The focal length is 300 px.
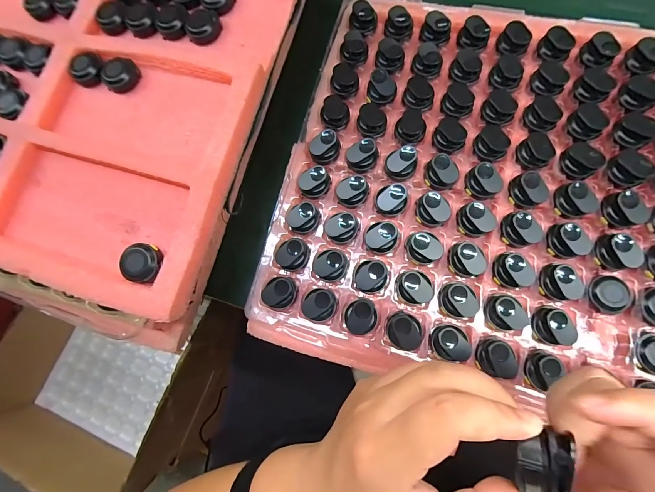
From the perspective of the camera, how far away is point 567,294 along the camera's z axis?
23.7cm

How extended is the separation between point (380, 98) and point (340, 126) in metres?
0.047

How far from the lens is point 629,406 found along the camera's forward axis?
0.390 feet

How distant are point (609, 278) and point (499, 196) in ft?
0.345

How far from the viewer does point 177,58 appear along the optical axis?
0.254m

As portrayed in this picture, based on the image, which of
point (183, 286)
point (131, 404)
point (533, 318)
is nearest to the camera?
point (183, 286)

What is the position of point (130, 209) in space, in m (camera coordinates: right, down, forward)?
(-0.163, -0.030, 0.246)

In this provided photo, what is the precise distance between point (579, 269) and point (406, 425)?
8.48 inches

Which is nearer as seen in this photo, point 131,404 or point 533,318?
point 533,318

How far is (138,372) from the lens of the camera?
0.690m

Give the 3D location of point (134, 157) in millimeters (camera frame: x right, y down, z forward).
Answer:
(-158, -72, 245)

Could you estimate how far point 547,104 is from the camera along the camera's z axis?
0.271 meters

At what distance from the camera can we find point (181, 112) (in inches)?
10.18

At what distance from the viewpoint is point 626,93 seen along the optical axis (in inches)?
10.51

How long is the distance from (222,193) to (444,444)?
0.703ft

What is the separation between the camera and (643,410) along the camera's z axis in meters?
0.118

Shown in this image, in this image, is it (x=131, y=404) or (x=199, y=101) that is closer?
(x=199, y=101)

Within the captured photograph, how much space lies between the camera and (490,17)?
11.86 inches

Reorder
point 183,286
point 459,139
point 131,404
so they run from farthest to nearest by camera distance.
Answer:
point 131,404 > point 459,139 > point 183,286

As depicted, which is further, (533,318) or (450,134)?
(450,134)

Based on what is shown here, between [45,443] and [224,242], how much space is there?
0.863 meters

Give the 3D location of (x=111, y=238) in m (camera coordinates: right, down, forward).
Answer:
(-0.175, -0.006, 0.242)

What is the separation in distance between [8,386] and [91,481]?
0.487 metres
